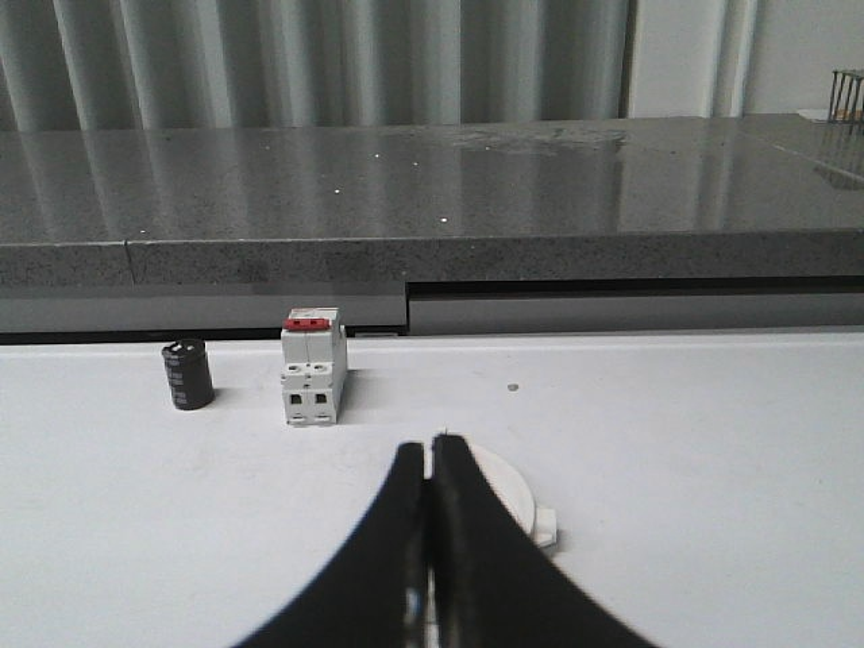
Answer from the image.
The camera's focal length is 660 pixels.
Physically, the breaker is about eighty-three millimetres in length.
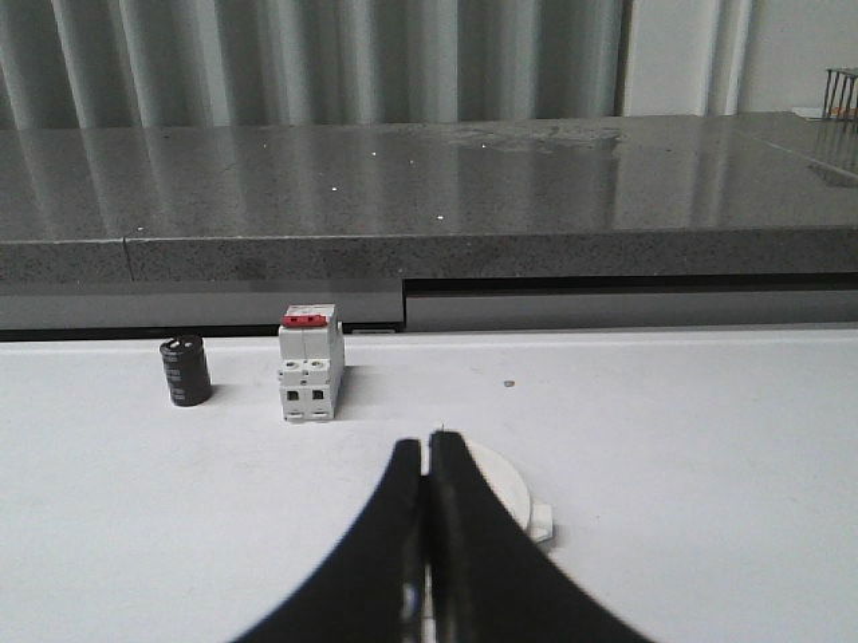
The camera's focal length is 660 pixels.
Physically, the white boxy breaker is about eighty-three millimetres in length.
